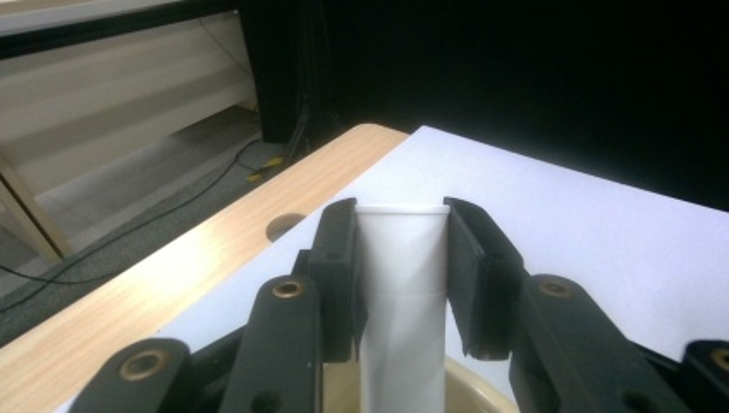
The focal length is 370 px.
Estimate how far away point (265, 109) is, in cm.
154.2
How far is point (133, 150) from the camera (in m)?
1.35
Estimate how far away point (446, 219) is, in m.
0.09
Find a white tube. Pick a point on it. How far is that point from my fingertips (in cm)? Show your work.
Where the fingertips would meet: pixel (396, 231), depth ≈ 11.4 cm
White tube: pixel (403, 241), depth ≈ 9.1 cm
Forward = object depth − fingertip depth = 9.1 − 11.4 = -2.3 cm
Right of the fingertips ≈ 0.0 cm
Down from the fingertips ≈ 0.1 cm
Distance = √(forward² + right² + down²) = √((-2.3)² + 0.0² + 0.1²) = 2.3 cm
